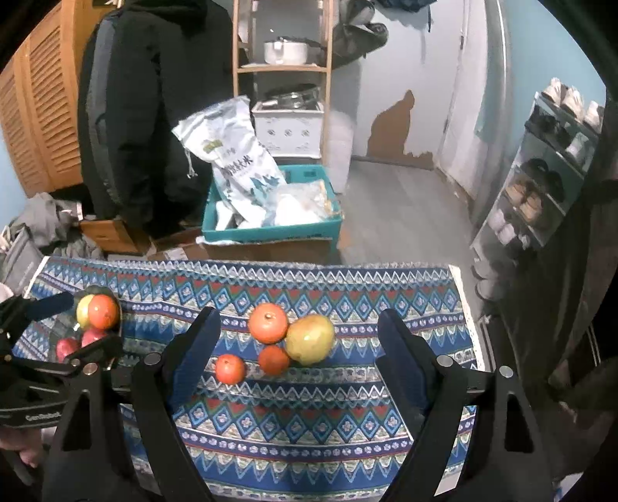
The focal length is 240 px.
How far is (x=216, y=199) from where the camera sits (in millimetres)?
672

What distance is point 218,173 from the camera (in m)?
0.561

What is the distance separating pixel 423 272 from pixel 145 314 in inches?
21.34

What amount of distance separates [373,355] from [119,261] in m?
0.572

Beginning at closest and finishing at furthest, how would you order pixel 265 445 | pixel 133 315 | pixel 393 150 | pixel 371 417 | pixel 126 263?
pixel 265 445 < pixel 371 417 < pixel 133 315 < pixel 126 263 < pixel 393 150

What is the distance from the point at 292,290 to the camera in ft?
1.370

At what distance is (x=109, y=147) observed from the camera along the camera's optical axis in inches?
17.54

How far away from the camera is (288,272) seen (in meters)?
0.429

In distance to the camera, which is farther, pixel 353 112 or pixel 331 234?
pixel 353 112

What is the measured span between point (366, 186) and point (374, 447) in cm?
134.5

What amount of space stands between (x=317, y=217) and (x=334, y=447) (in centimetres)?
50.3

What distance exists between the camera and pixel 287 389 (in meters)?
0.316

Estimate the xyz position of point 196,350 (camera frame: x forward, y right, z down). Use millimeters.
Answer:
(84, -41, 41)

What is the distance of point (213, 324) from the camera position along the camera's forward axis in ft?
0.344

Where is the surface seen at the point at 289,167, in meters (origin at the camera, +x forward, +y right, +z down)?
(0.729, -0.029, -0.264)

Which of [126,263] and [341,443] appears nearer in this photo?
[341,443]

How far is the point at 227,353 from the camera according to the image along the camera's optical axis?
0.346 metres

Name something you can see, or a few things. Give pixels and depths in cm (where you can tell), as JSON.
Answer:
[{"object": "dish", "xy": [96, 290], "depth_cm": 35.4}, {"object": "wooden shelf", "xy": [284, 68], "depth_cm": 56.9}, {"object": "teal crate", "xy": [270, 231], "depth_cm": 56.6}, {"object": "hanging black coat", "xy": [154, 115], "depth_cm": 46.3}, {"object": "shoe rack", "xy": [541, 185]}]
